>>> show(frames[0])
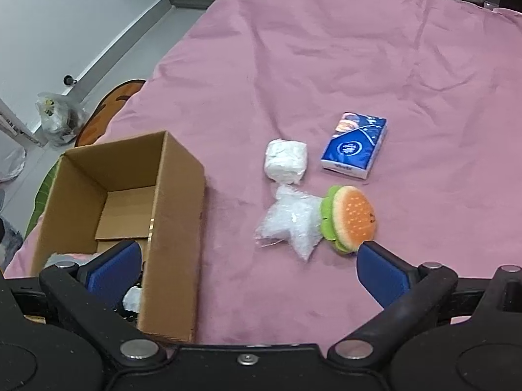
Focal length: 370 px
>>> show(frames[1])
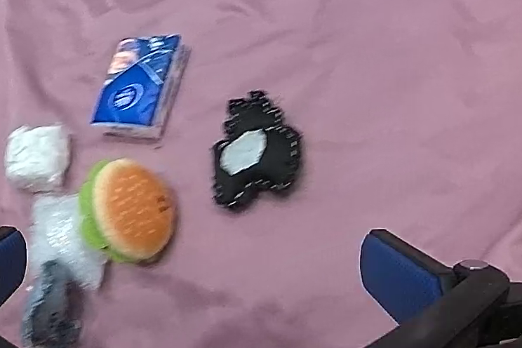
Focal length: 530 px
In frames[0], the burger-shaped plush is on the right.
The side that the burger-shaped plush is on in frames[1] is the left.
